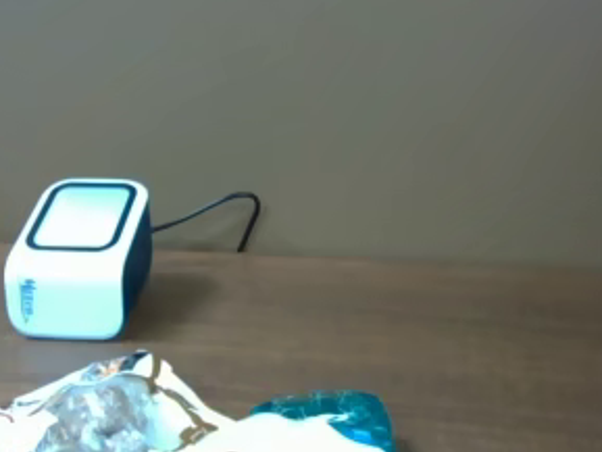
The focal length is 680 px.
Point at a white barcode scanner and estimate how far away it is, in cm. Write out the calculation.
Location: (80, 259)
Edges: (7, 259), (151, 259)
Apparent size = 151 - 7 = 144 px
True size ≈ 10.5 cm
Depth = focal length × true size / apparent size = 680 × 10.5 / 144 = 49.6 cm
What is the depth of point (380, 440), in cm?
34.0
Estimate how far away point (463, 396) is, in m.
0.44
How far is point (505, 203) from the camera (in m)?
0.59
